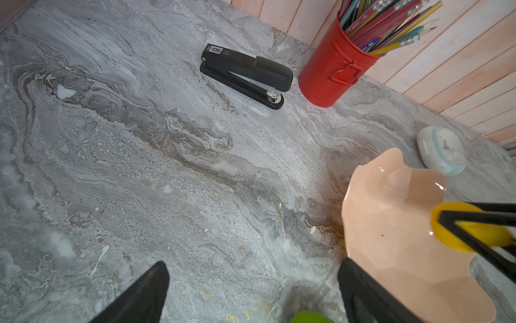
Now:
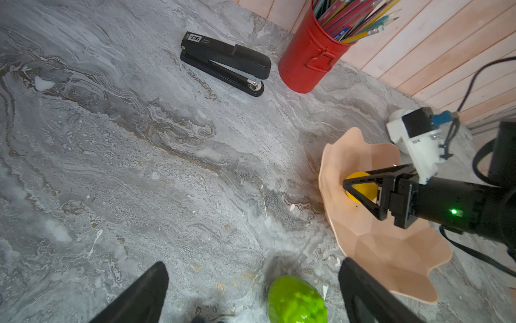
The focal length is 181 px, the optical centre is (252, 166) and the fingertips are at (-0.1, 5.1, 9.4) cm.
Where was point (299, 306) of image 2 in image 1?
out of view
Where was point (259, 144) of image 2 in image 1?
[278, 159]
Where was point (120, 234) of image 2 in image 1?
[127, 252]
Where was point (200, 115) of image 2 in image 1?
[217, 127]
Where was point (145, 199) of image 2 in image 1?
[155, 214]
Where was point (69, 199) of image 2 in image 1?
[77, 210]
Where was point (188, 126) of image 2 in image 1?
[204, 137]
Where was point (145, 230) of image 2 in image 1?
[153, 248]
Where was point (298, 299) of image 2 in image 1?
out of view
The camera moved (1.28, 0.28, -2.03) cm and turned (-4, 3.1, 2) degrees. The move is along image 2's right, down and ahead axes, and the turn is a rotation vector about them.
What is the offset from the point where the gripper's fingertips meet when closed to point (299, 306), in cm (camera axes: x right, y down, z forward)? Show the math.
In image 1: out of view, so can't triangulate
Depth by eye ≈ 20.9 cm
Right of the camera ≈ 5.5 cm
Down from the camera ≈ 15.1 cm
From the fingertips = (right, down, depth) - fingertips = (5.5, 15.1, 20.9) - (-0.1, 5.1, 9.4) = (5.6, 10.0, 11.5) cm
Between the fingers? no
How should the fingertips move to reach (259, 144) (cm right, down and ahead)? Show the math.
In image 1: (278, 159)
Lens distortion: small
With the camera's turn undone = (278, 159) rotated by (4, -3.1, -2) degrees = (268, 146)
Disparity in x = 268 - 259 = 9 px, too small to triangulate
Depth by eye ≈ 31.7 cm
Right of the camera ≈ 1.2 cm
Down from the camera ≈ -3.6 cm
From the fingertips = (right, down, depth) - fingertips = (1.2, -3.6, 31.7) - (-0.1, 5.1, 9.4) = (1.3, -8.7, 22.3) cm
Between the fingers? no
